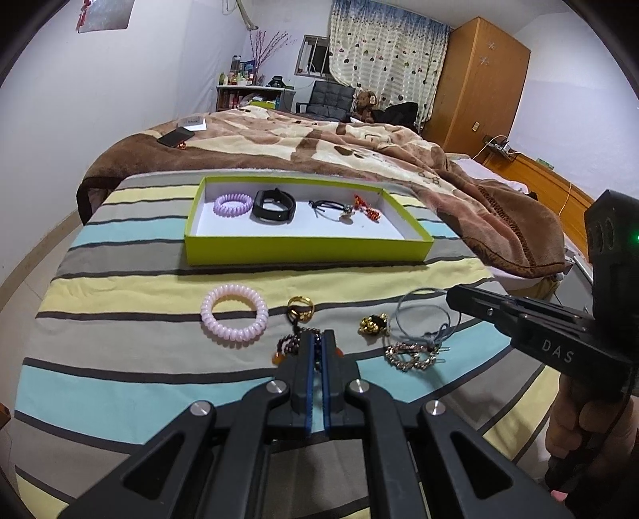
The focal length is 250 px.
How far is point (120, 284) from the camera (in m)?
0.171
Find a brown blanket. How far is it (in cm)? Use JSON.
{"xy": [320, 147], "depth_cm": 83.9}
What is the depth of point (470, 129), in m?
1.445
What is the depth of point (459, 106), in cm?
135.7
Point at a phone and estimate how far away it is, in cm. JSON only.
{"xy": [176, 137], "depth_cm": 65.5}
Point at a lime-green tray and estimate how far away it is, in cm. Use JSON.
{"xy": [308, 250], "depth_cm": 23.3}
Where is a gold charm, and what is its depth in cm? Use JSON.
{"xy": [370, 324], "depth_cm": 19.3}
